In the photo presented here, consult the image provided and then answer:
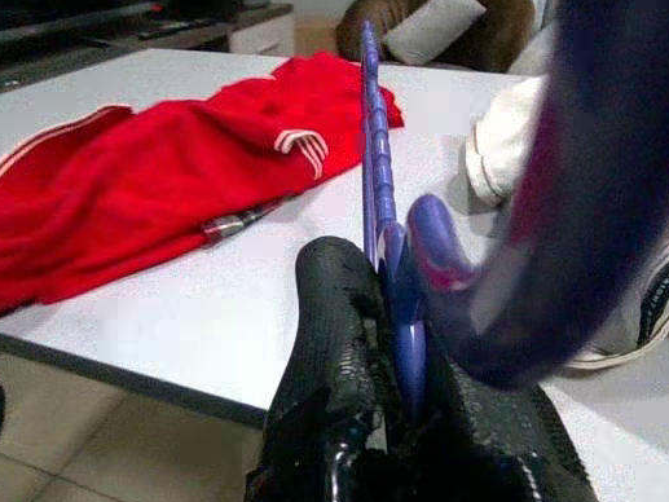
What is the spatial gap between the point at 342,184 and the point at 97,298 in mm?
204

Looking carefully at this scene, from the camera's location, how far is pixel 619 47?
0.059 metres

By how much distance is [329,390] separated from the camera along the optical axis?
0.204 feet

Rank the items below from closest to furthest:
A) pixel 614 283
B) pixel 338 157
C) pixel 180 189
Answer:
pixel 614 283 < pixel 180 189 < pixel 338 157

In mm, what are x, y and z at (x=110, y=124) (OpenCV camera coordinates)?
(-191, -108, 449)

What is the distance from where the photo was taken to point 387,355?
0.233 feet

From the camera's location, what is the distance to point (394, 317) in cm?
7.7

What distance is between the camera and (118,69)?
0.822 metres

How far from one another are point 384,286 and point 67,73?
2.914 feet

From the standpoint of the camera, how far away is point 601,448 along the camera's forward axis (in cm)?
21.5

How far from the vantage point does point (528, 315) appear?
6.6 centimetres

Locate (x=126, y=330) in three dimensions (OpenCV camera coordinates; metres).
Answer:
(-0.112, 0.043, 0.287)

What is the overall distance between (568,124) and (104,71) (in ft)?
2.875

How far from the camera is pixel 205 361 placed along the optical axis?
267 millimetres

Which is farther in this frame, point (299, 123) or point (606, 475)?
point (299, 123)

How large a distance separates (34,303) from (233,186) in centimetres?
14.3

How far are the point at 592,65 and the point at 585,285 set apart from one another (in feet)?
0.087

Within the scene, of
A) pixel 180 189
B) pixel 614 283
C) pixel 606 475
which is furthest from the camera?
pixel 180 189

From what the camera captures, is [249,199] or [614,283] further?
[249,199]

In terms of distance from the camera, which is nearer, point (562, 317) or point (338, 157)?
point (562, 317)

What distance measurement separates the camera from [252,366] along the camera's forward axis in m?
0.263

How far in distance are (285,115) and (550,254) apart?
0.430m

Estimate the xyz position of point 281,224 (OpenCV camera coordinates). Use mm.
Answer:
(-37, -19, 375)
